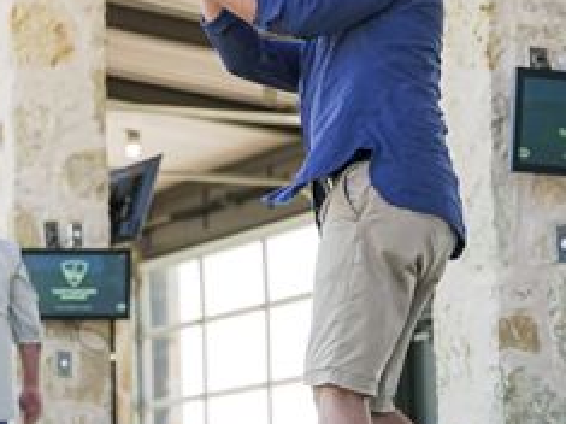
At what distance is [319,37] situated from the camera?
5089 millimetres

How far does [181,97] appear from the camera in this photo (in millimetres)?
20634

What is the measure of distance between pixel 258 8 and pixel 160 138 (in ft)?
58.9

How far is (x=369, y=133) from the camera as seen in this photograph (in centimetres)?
487

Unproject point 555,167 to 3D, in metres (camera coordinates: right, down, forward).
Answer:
(0.85, -0.14, 7.27)

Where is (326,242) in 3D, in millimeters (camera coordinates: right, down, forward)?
(90, 63, 4843)

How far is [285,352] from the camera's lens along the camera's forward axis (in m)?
23.8

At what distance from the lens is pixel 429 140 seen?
4.92m

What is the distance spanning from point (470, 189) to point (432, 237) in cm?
255

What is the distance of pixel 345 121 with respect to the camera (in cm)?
490

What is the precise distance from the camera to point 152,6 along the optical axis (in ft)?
60.1

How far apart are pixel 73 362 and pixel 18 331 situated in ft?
8.96

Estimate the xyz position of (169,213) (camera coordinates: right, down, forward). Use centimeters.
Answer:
(-126, 1, 2572)

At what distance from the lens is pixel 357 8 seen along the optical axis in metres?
4.91

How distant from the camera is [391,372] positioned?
15.9ft

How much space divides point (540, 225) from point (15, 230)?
4.34 m
